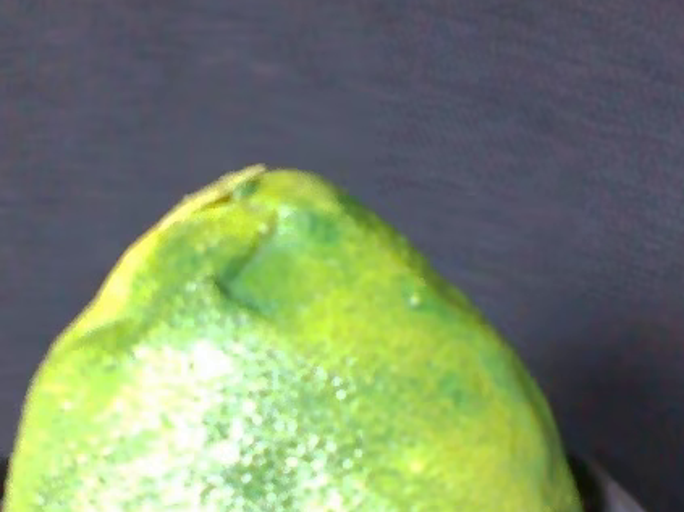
### Tell me how far into the scene the fruit near x=296, y=451 sits, measured from the camera. [centimetres] Just the number.
9

### Let me know the depth of the spot at pixel x=0, y=125. [centimetres] Just the number.
27

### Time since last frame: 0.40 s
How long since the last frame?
0.40 s

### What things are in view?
A green-yellow fruit, a dark surface, gripper edges

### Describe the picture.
A close-up of a bumpy green and yellow fruit against a dark, plain surface.

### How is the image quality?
The image is soft and grainy, with bright glare at the lower left.

### Depth to the spot at pixel x=0, y=265, please. [centimetres] Just the number.
28

